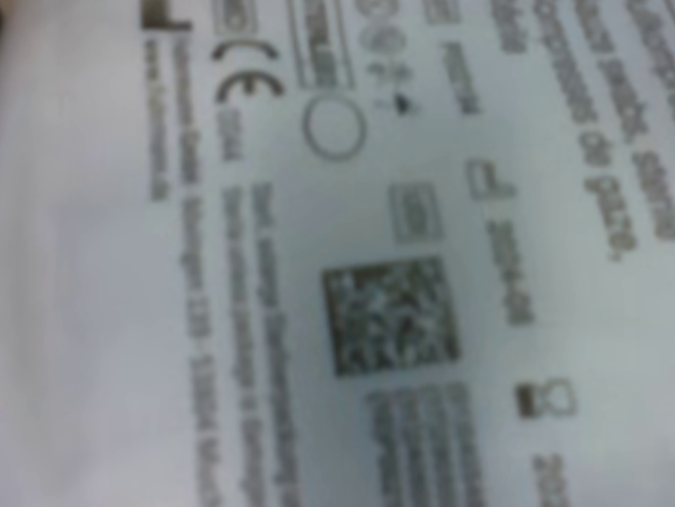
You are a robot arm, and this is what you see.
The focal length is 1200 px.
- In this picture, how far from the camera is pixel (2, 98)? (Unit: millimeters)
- 95 mm
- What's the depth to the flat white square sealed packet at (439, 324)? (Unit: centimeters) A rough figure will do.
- 8 cm
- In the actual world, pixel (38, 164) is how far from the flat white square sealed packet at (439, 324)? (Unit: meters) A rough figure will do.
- 0.03 m
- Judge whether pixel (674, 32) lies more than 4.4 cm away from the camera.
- yes
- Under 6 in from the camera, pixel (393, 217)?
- yes
